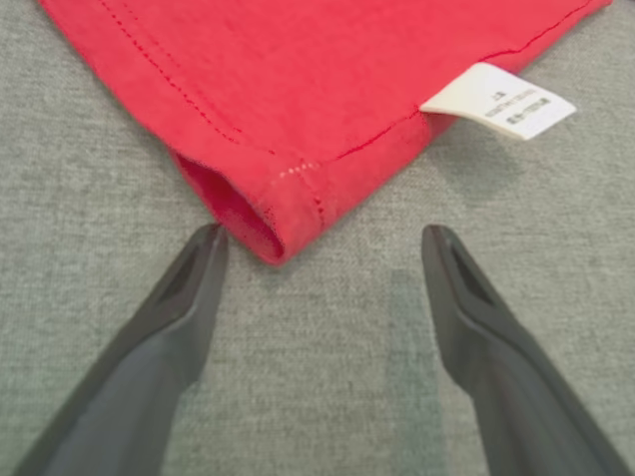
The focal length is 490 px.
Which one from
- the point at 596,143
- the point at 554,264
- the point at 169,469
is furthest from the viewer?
the point at 596,143

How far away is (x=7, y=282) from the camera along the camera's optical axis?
0.294 ft

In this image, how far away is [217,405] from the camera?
9.2cm

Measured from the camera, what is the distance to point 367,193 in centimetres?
11.8

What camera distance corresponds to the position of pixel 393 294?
0.365ft

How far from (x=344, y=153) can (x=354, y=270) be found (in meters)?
0.028

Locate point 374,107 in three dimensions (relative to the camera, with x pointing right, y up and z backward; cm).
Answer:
(1.6, 3.5, -12.7)

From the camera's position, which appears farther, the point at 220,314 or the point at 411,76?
the point at 411,76

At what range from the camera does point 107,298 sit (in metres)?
0.093

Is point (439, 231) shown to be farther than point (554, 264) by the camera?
No

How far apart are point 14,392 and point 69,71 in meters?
0.073

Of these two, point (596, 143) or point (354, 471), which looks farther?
point (596, 143)

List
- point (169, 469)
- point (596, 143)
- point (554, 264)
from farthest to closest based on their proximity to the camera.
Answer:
point (596, 143) → point (554, 264) → point (169, 469)

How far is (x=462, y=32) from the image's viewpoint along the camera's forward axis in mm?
152

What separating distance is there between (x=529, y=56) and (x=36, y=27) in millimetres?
145

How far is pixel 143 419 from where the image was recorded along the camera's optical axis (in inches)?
2.73

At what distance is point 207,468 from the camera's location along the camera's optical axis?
0.088 metres

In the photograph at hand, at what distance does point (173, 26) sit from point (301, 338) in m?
0.086

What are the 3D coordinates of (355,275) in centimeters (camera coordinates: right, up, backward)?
(0.9, -0.8, -11.0)

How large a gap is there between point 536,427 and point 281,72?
0.325ft

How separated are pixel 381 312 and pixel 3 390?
0.242ft

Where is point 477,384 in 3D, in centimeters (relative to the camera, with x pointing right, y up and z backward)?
(2.6, -2.3, -7.9)

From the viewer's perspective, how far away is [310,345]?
3.99 inches
